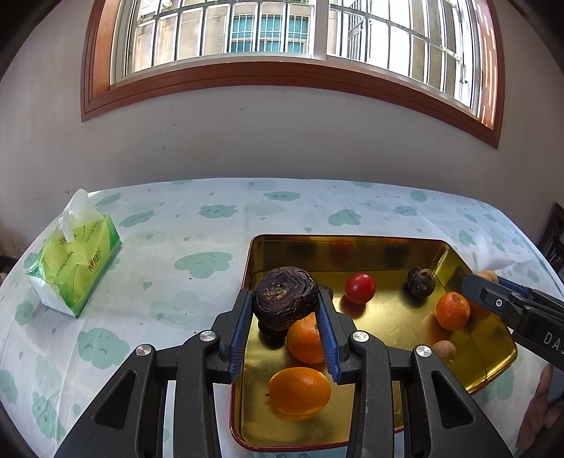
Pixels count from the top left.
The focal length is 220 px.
Q: What would you say the width of the dark wrinkled fruit at (284,301) is?
A: about 1.5 inches
Q: Looking at this photo, what's the depth of the dark wrinkled fruit at (284,301)?
A: about 4.2 inches
Q: Tell me which of the cloud-print tablecloth at (183,226) and the red tomato at (360,287) is more distant from the lens.
A: the cloud-print tablecloth
